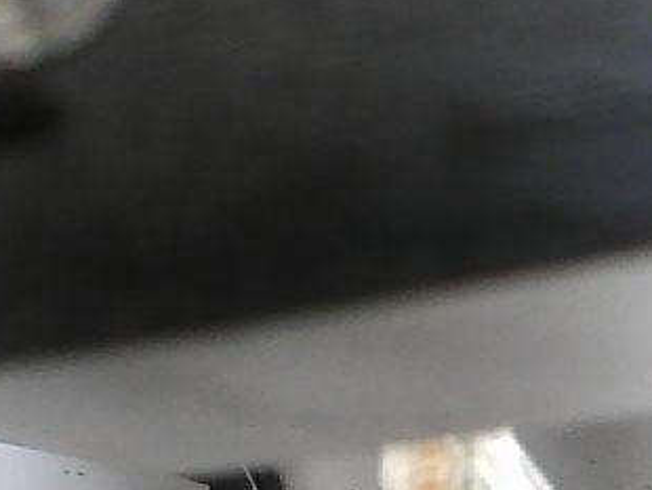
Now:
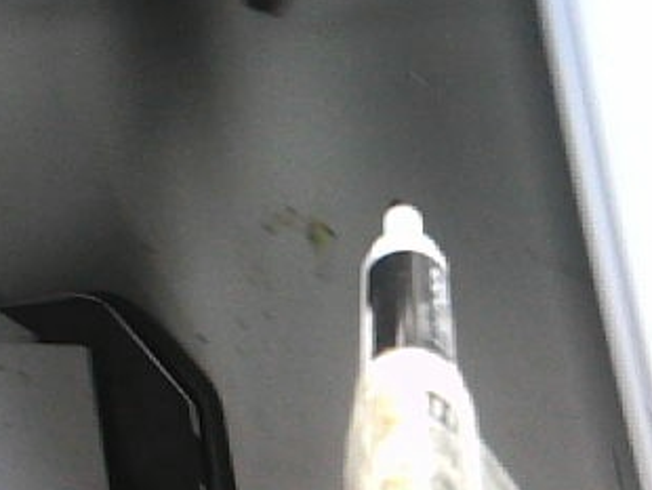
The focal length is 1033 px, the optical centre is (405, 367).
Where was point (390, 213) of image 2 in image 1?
hidden
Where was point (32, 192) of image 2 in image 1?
hidden
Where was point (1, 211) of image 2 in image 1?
hidden
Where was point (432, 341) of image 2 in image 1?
moved
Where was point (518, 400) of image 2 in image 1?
out of view
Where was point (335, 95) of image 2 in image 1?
hidden
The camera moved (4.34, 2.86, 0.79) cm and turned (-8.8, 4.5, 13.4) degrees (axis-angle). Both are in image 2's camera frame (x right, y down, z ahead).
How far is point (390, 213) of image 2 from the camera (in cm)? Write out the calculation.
Match in image 1: hidden, so can't triangulate
Depth by eye ≈ 112.4 cm
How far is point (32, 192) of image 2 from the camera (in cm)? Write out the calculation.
Match in image 1: hidden, so can't triangulate
Depth by eye ≈ 109.9 cm
